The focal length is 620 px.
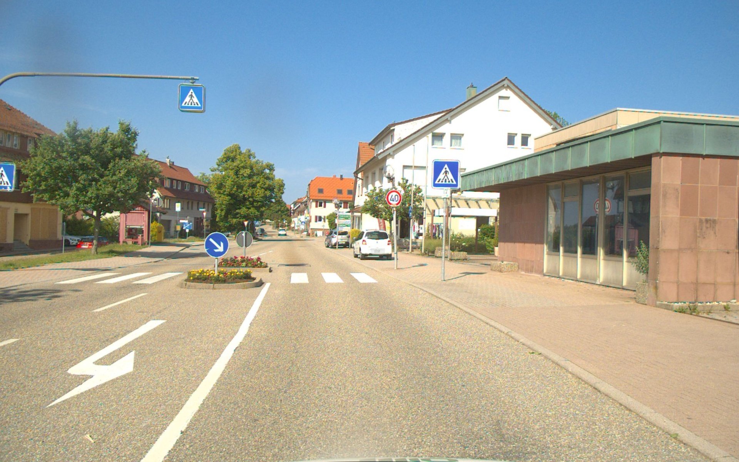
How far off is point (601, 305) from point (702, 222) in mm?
2509

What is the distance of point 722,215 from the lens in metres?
12.3

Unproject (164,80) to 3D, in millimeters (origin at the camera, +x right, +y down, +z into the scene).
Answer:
(-6841, -4539, 20135)

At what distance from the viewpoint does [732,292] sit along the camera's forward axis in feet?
40.3

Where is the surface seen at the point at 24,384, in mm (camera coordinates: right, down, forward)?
(-3400, 1450, 6012)

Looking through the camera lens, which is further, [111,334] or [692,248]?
[692,248]

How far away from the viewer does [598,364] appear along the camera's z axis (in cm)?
695

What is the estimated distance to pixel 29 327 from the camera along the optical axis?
9.41 meters

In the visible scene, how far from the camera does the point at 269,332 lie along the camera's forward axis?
9.25 metres

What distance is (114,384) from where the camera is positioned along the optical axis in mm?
6038

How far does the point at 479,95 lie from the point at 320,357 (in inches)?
1673

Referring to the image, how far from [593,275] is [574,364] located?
10632 millimetres

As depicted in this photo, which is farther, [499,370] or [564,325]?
[564,325]

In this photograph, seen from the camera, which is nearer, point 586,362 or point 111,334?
point 586,362

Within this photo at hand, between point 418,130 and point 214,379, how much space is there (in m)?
41.8

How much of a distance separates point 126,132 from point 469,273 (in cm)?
1895

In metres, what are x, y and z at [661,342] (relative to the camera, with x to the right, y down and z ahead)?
(3.81, 1.47, 8.29)

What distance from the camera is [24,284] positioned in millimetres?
16509

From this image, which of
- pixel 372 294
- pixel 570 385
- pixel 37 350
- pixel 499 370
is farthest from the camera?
pixel 372 294

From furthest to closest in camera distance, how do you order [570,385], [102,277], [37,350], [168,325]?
[102,277]
[168,325]
[37,350]
[570,385]

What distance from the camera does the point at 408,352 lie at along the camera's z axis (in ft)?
25.5

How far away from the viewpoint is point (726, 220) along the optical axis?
12280 mm

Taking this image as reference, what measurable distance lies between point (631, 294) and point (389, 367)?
30.4 feet
